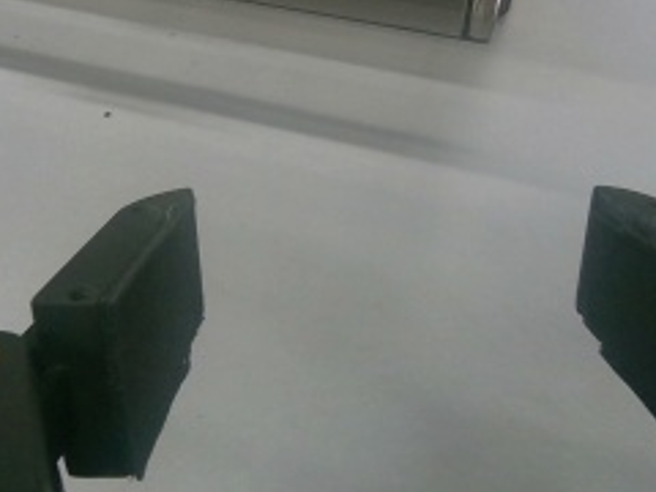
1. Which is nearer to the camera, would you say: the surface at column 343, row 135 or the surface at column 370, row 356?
the surface at column 370, row 356
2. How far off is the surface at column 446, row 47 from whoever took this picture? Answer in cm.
21.5cm
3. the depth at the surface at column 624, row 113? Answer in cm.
19.3cm
